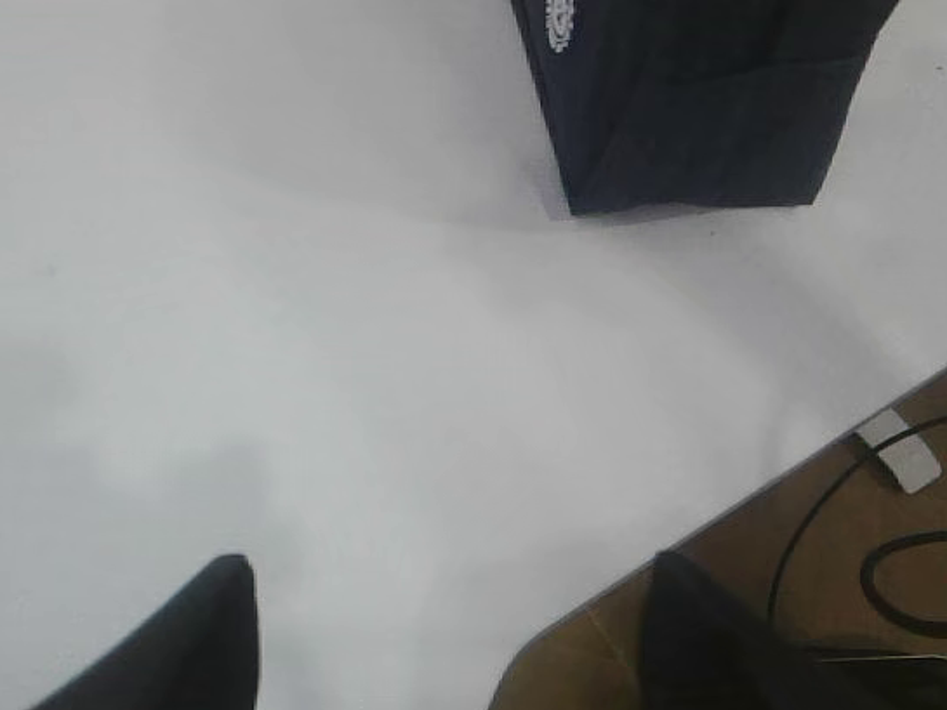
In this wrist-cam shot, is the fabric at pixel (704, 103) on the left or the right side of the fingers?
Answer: right
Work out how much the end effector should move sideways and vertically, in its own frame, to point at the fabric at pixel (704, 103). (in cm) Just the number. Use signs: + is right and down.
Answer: (10.6, -5.5)
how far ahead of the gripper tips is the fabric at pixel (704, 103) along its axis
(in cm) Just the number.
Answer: 26.6
